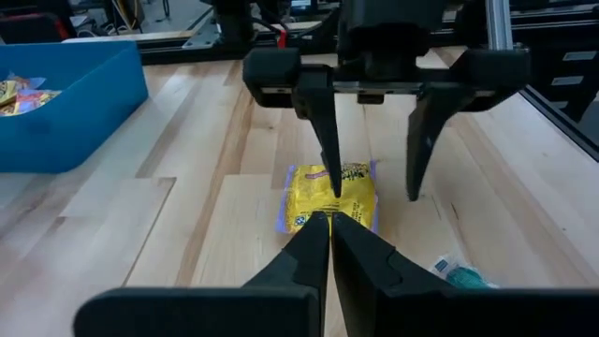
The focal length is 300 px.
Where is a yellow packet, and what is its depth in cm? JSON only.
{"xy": [309, 197], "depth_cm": 22.5}
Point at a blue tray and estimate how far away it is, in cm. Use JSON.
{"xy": [51, 136], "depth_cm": 26.5}
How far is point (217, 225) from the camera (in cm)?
23.0
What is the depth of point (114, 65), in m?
0.334
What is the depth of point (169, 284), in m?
0.195
